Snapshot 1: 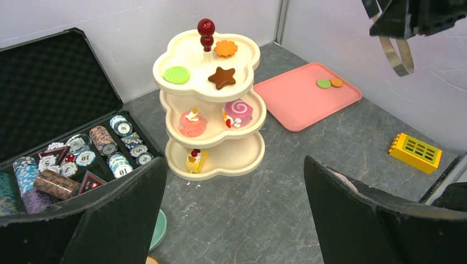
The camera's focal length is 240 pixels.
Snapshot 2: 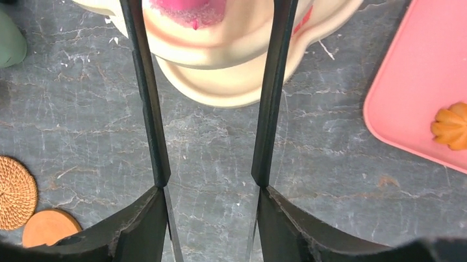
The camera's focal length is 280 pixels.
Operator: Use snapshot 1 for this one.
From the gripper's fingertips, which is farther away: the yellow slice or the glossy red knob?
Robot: The yellow slice.
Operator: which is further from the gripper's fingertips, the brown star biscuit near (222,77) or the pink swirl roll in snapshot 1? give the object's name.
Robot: The pink swirl roll.
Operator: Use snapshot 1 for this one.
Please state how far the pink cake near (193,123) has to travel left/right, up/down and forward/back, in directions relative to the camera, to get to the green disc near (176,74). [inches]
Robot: Left by 1 inch, up by 3 inches and back by 2 inches.
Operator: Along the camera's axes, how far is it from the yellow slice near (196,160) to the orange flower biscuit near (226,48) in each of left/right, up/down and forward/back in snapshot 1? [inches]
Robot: Right by 3 inches, up by 9 inches and back by 3 inches.
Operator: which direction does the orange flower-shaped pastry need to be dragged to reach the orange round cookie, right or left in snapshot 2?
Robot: Left.
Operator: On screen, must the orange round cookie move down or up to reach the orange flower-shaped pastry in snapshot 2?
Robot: Up.
